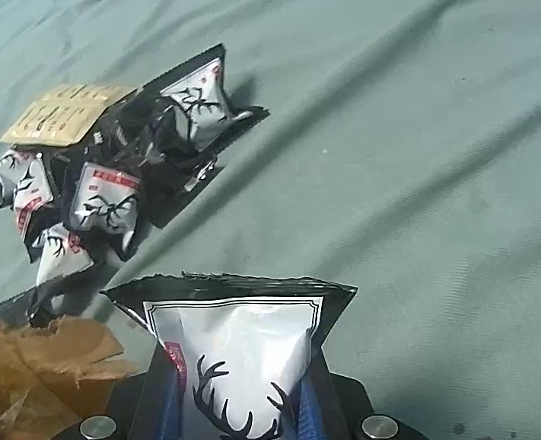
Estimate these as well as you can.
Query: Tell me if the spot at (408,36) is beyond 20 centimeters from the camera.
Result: yes
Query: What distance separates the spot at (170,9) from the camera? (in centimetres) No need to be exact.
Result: around 38 centimeters
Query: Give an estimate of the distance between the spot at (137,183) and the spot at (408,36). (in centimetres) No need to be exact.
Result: around 19 centimeters
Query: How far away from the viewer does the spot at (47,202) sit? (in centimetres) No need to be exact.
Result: around 28 centimeters
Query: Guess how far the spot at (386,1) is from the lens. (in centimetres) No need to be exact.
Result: around 30 centimeters
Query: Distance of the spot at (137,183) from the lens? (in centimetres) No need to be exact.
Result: around 27 centimeters
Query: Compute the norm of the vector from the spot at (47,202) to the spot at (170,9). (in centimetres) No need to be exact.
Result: around 21 centimeters
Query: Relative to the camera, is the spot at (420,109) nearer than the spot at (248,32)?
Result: yes
